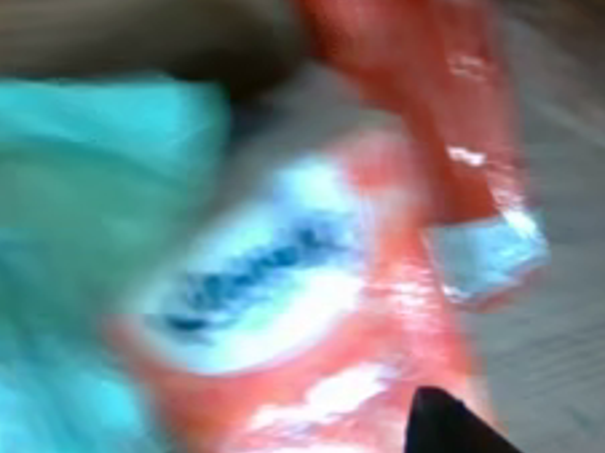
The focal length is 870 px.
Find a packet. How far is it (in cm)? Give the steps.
Pixel: (285, 328)
Edge pixels: (161, 411), (424, 241)
Size in pixels = √((424 − 161)² + (411 − 241)²) = 313 px
True size ≈ 4.9 cm
Depth = focal length × true size ÷ size in pixels = 870 × 4.9 ÷ 313 = 13.6 cm
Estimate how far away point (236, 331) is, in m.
0.126
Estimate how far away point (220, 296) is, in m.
0.124
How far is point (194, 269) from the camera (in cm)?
12.3
